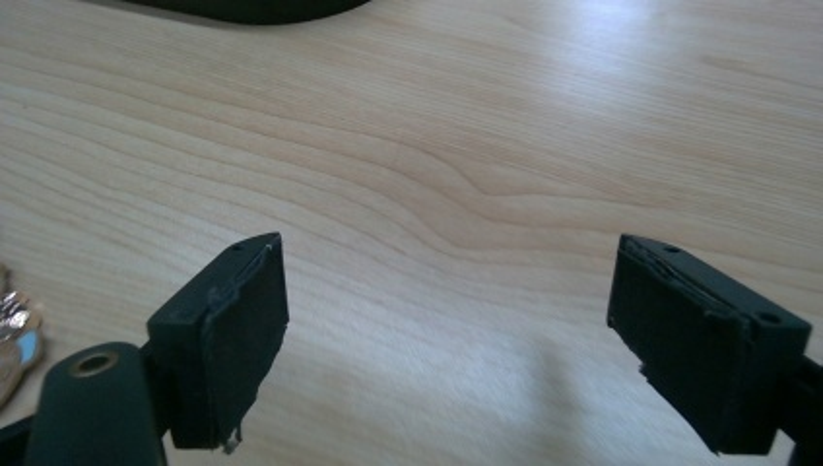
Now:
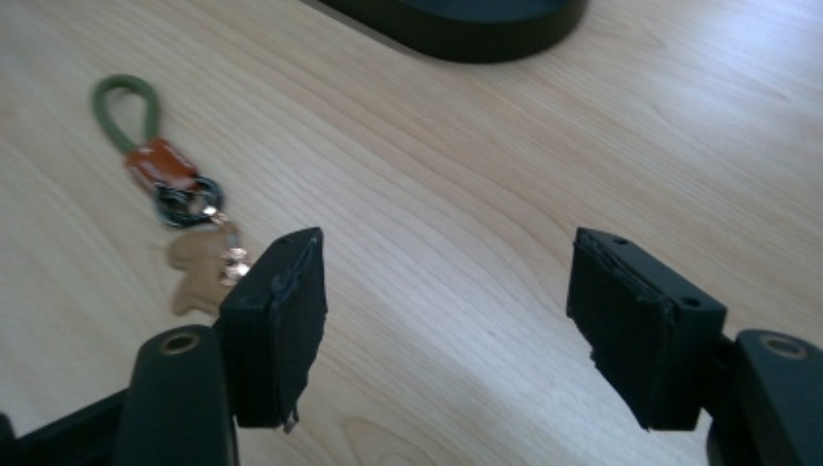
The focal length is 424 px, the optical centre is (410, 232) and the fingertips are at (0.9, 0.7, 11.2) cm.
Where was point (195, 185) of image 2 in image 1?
out of view
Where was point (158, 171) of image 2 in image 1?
out of view
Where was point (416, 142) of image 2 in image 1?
[248, 112]
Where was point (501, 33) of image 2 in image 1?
out of view
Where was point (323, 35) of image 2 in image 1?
[120, 31]
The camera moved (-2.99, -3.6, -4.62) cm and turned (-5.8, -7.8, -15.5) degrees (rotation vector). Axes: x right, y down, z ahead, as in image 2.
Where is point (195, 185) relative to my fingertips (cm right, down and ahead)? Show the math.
In image 1: out of view, so can't triangulate
Depth: about 21.3 cm
Right of the camera = (x - centre x) * depth / focal length = (195 - 410) * 21.3 / 424 = -10.8 cm
Down from the camera = (y - centre y) * depth / focal length = (185 - 232) * 21.3 / 424 = -2.4 cm
From the fingertips = (right, down, depth) - fingertips = (-10.8, -2.4, 21.3) - (0.9, 0.7, 11.2) = (-11.7, -3.1, 10.1) cm
Between the fingers? no
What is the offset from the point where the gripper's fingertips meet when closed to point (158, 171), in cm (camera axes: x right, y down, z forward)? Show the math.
In image 1: out of view, so can't triangulate
Depth: about 21.3 cm
Right of the camera = (x - centre x) * depth / focal length = (158 - 410) * 21.3 / 424 = -12.7 cm
Down from the camera = (y - centre y) * depth / focal length = (171 - 232) * 21.3 / 424 = -3.1 cm
From the fingertips = (right, down, depth) - fingertips = (-12.7, -3.1, 21.3) - (0.9, 0.7, 11.2) = (-13.6, -3.8, 10.1) cm
Between the fingers? no
